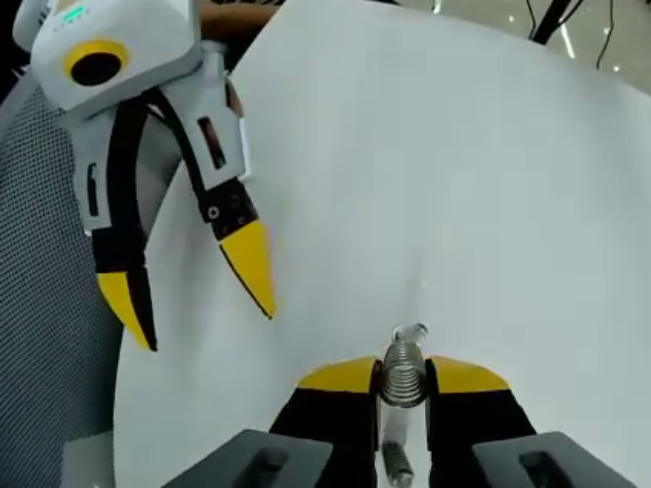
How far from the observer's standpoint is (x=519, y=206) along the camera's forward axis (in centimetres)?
24.4

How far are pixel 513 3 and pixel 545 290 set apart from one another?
6.980 feet

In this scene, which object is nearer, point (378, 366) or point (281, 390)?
point (378, 366)

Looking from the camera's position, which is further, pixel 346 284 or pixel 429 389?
pixel 346 284

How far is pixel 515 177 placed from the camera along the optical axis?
0.830 feet

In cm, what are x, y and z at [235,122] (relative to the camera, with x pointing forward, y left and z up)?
(14.1, 4.4, 5.5)

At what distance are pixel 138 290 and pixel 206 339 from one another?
3.59 inches

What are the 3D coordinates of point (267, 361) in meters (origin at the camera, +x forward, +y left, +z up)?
(0.221, 0.044, -0.084)

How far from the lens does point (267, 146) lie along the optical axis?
10.95 inches

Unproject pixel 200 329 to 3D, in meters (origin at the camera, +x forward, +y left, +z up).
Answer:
(0.231, 0.098, -0.065)

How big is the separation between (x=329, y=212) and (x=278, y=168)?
6.1 centimetres

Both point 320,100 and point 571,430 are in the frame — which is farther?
point 320,100

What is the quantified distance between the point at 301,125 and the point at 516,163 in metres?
0.204

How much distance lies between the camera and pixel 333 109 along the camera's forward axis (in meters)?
0.286

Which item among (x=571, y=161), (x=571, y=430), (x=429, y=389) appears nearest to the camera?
(x=429, y=389)

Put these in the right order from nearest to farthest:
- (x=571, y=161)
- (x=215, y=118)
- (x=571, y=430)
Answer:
(x=215, y=118), (x=571, y=430), (x=571, y=161)

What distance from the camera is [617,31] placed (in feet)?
4.320

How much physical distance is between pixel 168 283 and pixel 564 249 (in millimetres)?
337

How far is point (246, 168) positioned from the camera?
5.73 inches

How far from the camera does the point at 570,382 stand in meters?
0.192

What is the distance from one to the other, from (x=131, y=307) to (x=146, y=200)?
177 mm

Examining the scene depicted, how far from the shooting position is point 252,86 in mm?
304

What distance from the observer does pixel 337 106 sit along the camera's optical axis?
288 mm
